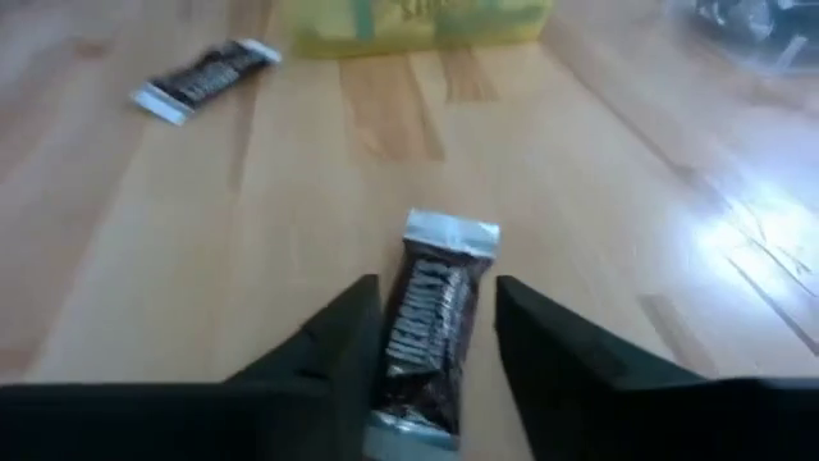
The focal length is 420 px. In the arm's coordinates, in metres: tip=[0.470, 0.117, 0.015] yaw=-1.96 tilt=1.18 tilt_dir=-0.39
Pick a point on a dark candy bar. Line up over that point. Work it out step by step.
Dark candy bar: at (426, 329)
Going straight down, the gripper lands at: (444, 321)
Gap right in the picture ≈ -0.004 m
Gap up in the picture ≈ -0.003 m
Picture right, in the arm's axes = (cos(yaw), sin(yaw)) = (cos(-1.96), sin(-1.96)) = (-0.379, -0.925)
Picture up, in the arm's axes = (-sin(yaw), cos(yaw)) = (0.925, -0.379)
Move = gap right × picture right + gap up × picture up = -0.004 × (-0.379, -0.925) + (-0.003) × (0.925, -0.379) = (-0.001, 0.005) m
Goal = tip + move = (0.470, 0.117) + (-0.001, 0.005) = (0.469, 0.122) m
Length of the move = √((-0.001)² + 0.005²) = 0.005 m
Already lined up (within 0.02 m)? 0.005 < 0.02, so yes
